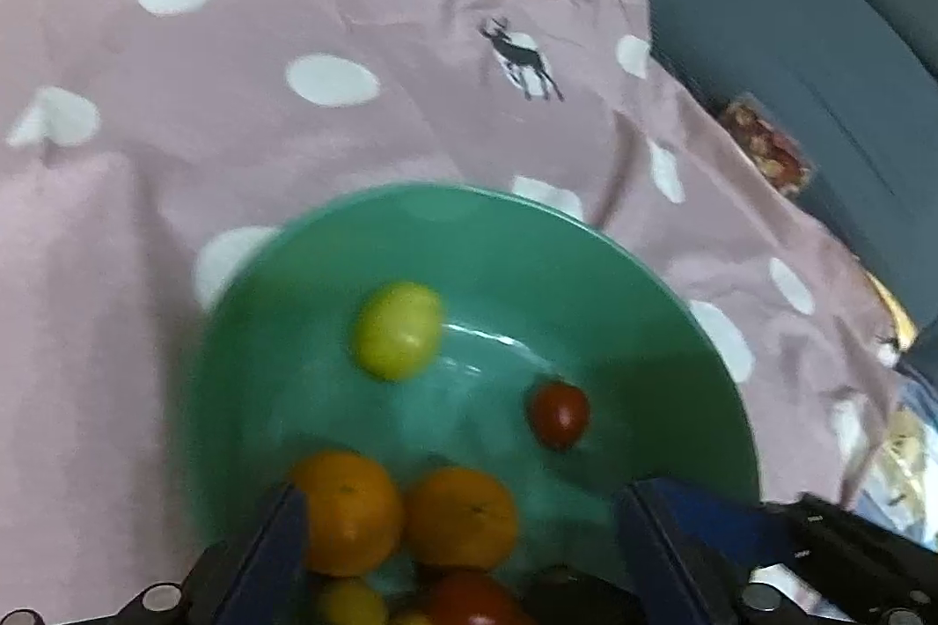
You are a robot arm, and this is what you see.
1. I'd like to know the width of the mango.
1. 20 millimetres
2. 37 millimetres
2
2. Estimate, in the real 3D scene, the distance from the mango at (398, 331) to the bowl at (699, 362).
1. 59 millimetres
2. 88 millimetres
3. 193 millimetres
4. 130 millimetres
4
